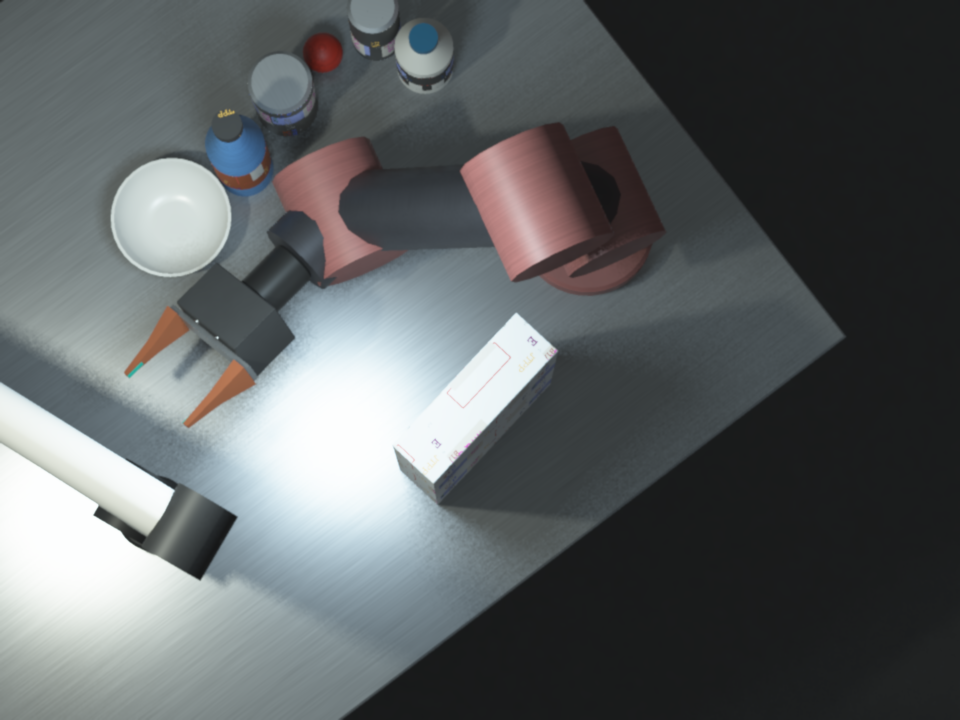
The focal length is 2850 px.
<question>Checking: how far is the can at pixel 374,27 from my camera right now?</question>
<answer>2.91 metres</answer>
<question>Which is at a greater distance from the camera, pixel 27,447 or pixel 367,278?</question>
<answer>pixel 367,278</answer>
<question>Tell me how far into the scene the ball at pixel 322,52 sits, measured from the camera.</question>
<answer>3.01 metres</answer>
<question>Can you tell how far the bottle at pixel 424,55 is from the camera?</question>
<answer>2.93 metres</answer>
